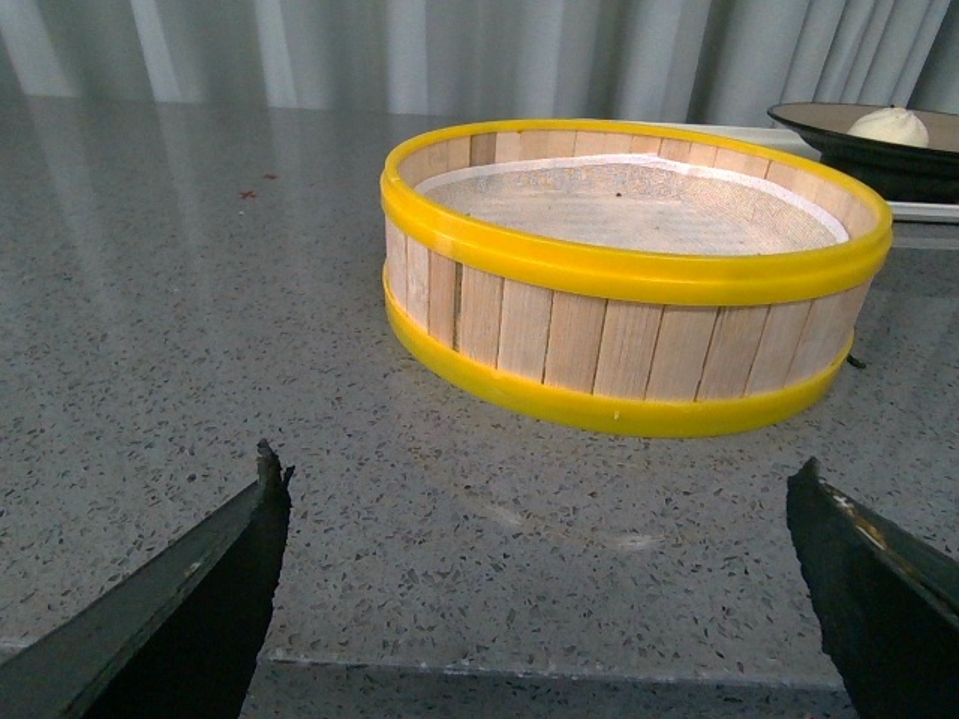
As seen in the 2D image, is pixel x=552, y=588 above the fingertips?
No
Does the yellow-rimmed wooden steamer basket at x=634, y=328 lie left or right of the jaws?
Right
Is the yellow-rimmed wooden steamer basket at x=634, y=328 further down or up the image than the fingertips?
Up
